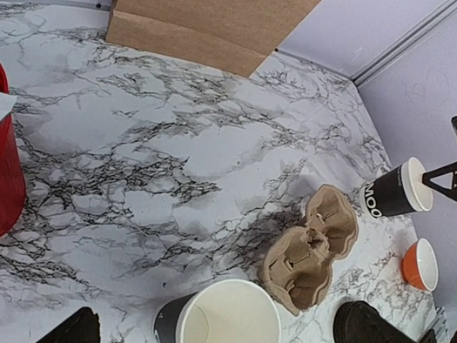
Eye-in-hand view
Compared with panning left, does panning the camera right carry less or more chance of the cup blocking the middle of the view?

More

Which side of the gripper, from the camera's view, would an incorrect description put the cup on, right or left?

Left

